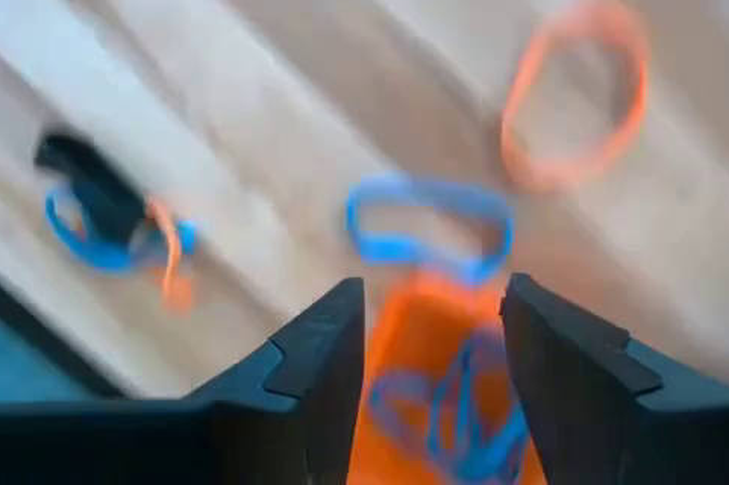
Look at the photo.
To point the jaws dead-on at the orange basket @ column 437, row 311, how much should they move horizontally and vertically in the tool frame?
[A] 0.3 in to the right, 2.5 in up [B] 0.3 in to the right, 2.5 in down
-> B
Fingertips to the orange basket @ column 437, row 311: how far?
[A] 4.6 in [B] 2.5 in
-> A
